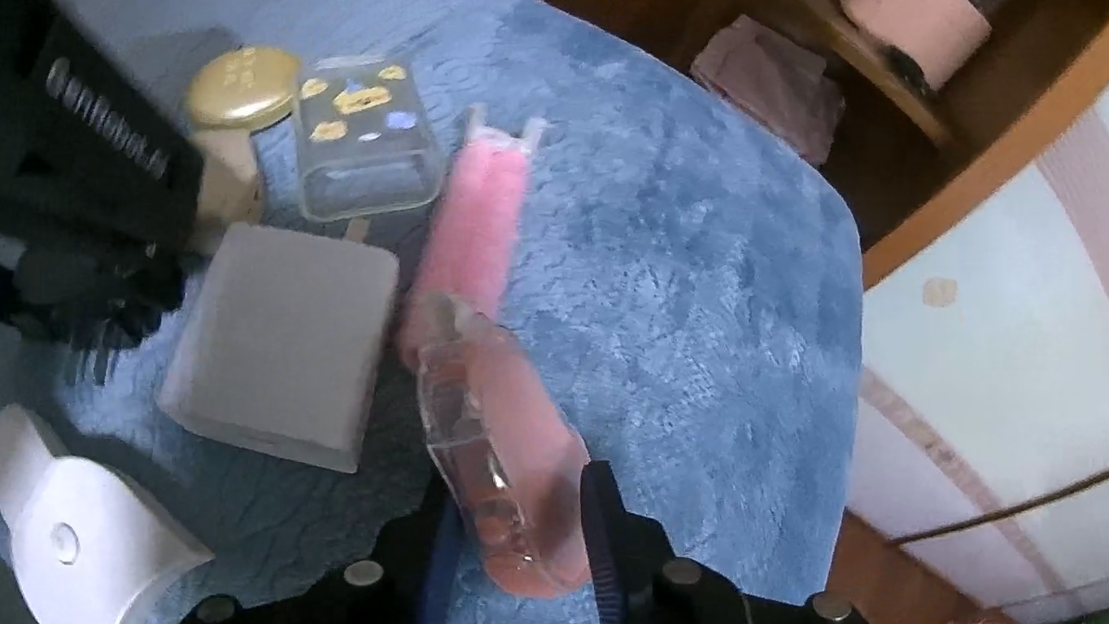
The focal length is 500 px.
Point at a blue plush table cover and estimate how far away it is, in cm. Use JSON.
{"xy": [685, 291], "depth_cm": 18.7}
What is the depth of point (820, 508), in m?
0.16
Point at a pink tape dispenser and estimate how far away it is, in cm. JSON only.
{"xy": [508, 456], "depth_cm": 10.8}
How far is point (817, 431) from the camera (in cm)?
17.8
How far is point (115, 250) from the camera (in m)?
0.09
